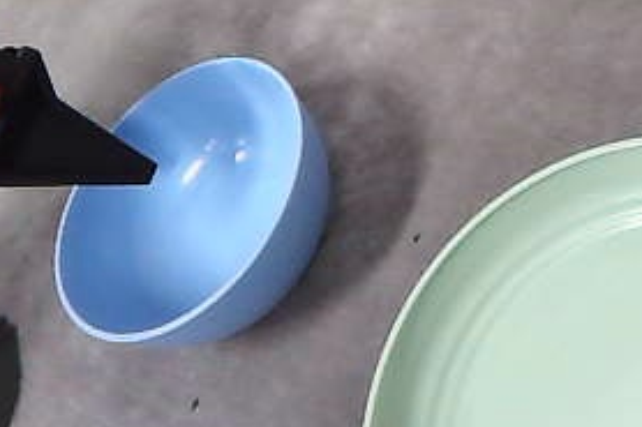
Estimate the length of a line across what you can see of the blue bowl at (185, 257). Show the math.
True span: about 12.8 cm
Edges: (115, 340), (285, 84)
Apparent span = sqrt((285 - 115)^2 + (340 - 84)^2) = 307 px
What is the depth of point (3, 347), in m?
0.12
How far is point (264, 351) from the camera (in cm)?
44.5
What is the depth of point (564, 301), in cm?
37.3
